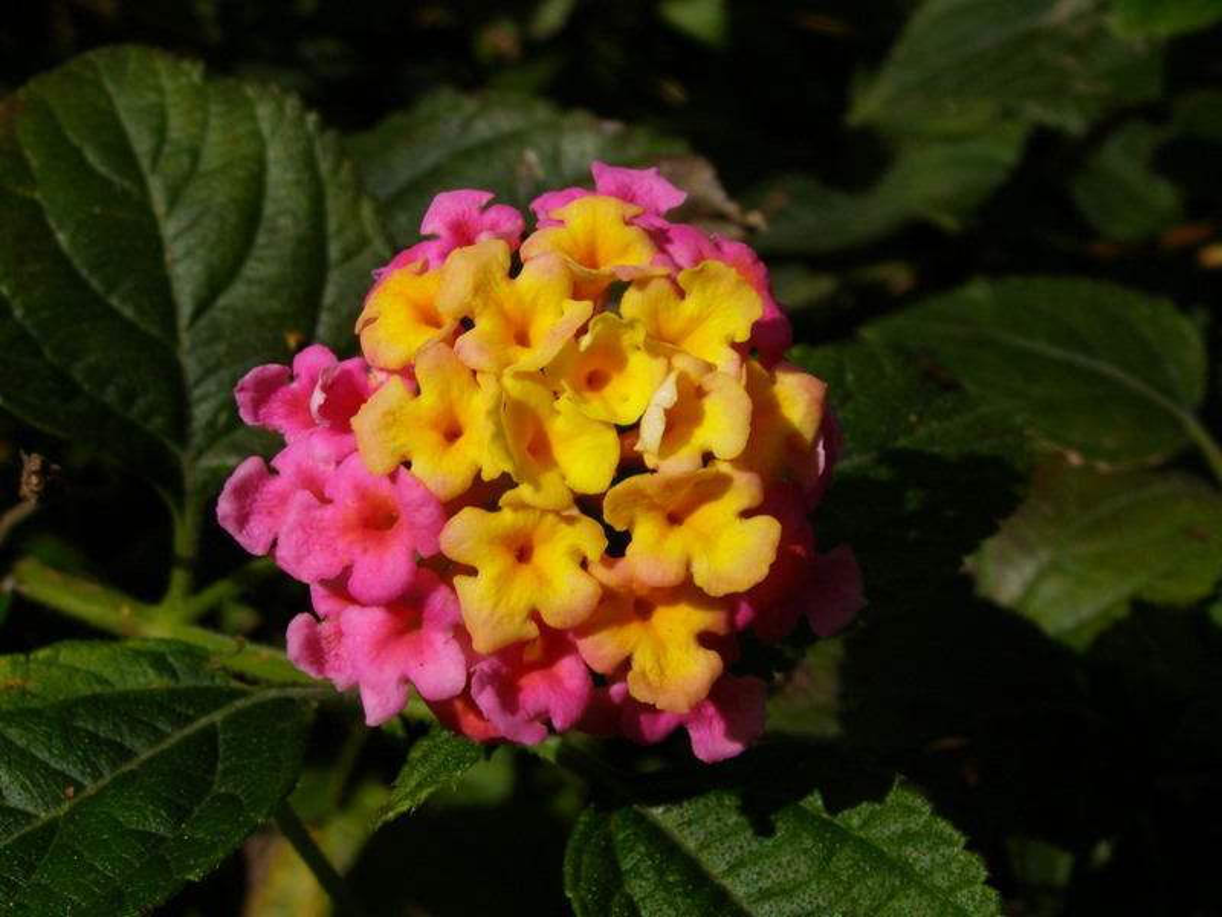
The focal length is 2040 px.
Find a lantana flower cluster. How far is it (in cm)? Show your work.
Location: (553, 476)
Opposite edges: (223, 517), (833, 439)
Apparent size = √((833 - 223)² + (517 - 439)²) = 615 px
Actual size ≈ 3.2 cm
Distance = focal length × actual size / apparent size = 2040 × 3.2 / 615 = 10.6 cm
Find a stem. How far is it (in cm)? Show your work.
Location: (145, 622)
Opposite edges: (14, 573), (307, 677)
Apparent size = √((307 - 14)² + (677 - 573)²) = 311 px
Actual size ≈ 2.1 cm
Distance = focal length × actual size / apparent size = 2040 × 2.1 / 311 = 13.8 cm
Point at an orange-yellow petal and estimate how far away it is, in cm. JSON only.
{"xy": [695, 528], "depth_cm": 10.5}
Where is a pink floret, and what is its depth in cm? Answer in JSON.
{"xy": [362, 531], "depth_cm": 10.7}
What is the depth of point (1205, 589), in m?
0.167
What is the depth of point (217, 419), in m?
0.136
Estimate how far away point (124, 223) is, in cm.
13.6
